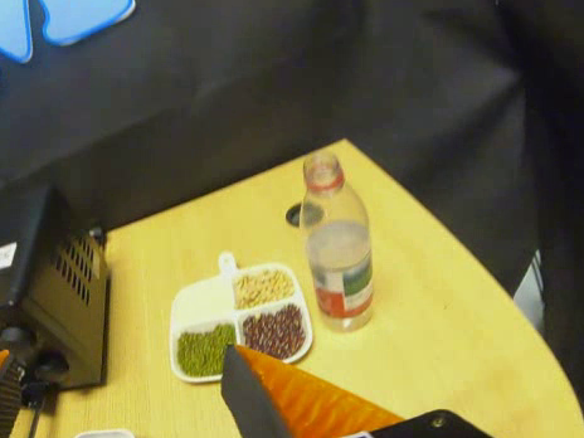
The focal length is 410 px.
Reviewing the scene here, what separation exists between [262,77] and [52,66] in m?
0.31

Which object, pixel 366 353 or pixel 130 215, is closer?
pixel 366 353

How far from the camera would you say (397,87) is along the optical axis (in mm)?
633

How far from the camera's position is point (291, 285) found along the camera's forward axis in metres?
0.46

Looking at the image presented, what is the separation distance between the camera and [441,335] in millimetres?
390

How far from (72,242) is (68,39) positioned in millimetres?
323

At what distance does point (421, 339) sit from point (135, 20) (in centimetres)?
56.6

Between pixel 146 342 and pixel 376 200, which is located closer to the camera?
pixel 146 342

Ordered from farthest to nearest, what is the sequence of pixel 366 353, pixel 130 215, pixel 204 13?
pixel 130 215, pixel 204 13, pixel 366 353

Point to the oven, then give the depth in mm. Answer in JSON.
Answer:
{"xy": [10, 280], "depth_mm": 302}

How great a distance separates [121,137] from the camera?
55.2cm

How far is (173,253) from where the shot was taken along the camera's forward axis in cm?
57.0

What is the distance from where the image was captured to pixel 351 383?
36.9 cm

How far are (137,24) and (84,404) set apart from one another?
565 mm

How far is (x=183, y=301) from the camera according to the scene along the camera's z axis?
1.532 ft

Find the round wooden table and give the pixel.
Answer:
(438,355)

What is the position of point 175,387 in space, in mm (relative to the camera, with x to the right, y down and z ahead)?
(-107, 207, 391)

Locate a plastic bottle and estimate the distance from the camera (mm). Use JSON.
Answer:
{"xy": [340, 254], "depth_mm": 341}

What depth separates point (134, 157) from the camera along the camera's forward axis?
57.8 cm

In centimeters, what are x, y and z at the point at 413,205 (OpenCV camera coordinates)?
(17.5, -1.7, 55.3)
